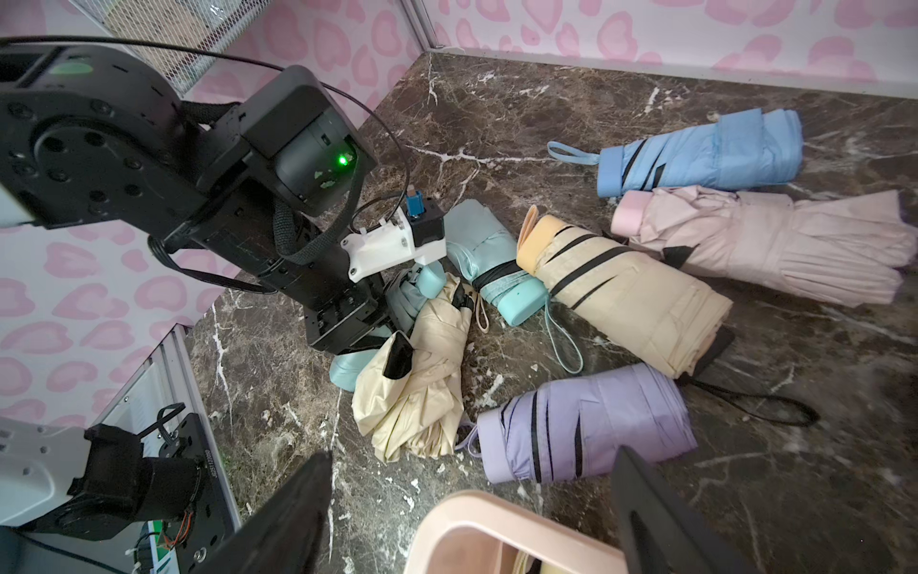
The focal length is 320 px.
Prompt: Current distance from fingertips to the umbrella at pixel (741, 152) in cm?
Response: Something like 34.2 cm.

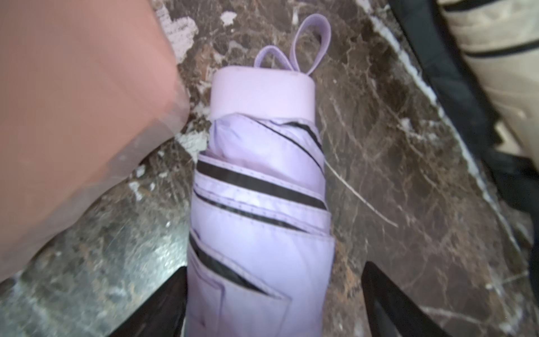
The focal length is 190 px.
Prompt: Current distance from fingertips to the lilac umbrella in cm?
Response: Something like 5.7 cm.

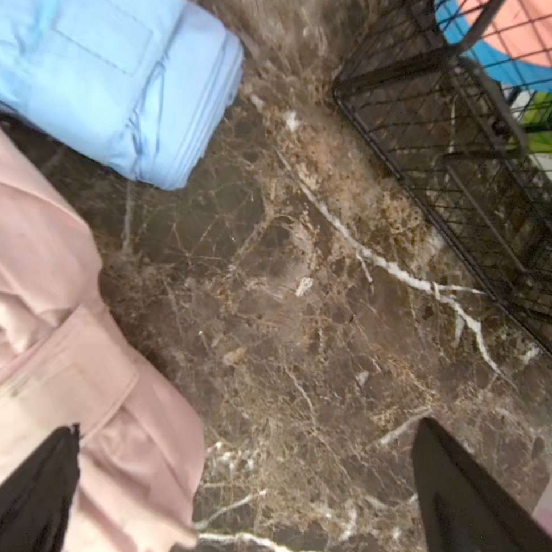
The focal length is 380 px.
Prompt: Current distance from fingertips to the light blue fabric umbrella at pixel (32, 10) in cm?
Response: Something like 12.3 cm.

